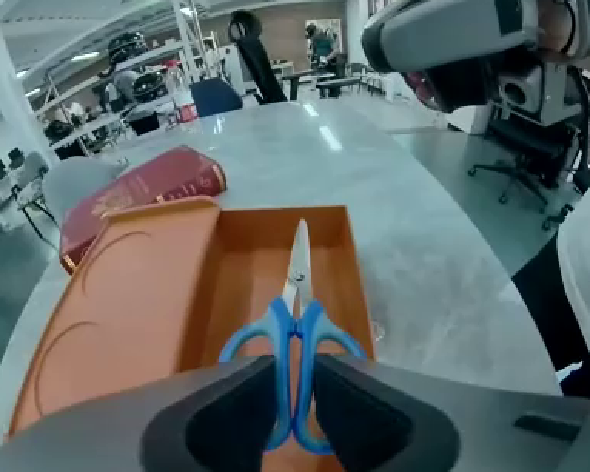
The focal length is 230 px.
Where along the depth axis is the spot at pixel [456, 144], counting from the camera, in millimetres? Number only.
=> 2054
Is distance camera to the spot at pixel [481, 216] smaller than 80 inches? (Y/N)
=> Y
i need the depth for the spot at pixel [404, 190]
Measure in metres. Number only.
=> 0.333
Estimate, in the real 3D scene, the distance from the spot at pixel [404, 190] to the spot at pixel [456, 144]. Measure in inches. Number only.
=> 96.5
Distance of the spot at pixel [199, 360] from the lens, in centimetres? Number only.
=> 17.0
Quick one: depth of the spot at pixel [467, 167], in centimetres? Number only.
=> 170.2
